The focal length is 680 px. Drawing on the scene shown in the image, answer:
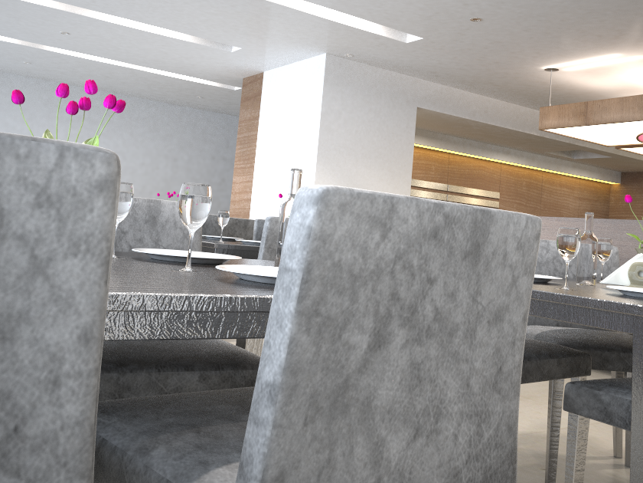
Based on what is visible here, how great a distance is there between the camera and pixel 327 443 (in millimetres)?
687

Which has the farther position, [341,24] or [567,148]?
[567,148]

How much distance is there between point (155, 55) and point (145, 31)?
38.2 inches

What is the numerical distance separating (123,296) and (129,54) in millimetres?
7292

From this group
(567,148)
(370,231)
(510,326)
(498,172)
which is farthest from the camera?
(498,172)

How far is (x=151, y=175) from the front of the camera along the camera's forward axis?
10.4 m

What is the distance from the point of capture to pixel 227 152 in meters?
11.1

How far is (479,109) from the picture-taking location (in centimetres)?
787

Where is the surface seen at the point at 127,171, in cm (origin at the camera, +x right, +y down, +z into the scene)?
(-292, -105, 1017)

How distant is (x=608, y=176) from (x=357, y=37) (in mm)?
6911

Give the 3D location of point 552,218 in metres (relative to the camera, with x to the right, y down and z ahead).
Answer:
(1.90, -0.19, 5.54)

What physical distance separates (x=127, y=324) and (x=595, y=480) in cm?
197

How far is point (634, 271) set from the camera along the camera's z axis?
1.77 metres

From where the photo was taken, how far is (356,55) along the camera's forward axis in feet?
21.7

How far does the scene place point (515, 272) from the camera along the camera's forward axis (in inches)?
33.0

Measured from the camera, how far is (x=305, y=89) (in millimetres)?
6911

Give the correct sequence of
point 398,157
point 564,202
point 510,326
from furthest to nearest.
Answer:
point 564,202
point 398,157
point 510,326

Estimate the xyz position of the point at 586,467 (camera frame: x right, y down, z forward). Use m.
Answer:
(0.91, 0.76, 2.39)

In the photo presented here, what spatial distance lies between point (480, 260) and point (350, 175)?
6133 millimetres

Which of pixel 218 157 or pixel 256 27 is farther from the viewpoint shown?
pixel 218 157

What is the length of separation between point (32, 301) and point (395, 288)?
37 cm

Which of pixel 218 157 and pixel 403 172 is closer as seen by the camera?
pixel 403 172

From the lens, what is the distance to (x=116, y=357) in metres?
1.27
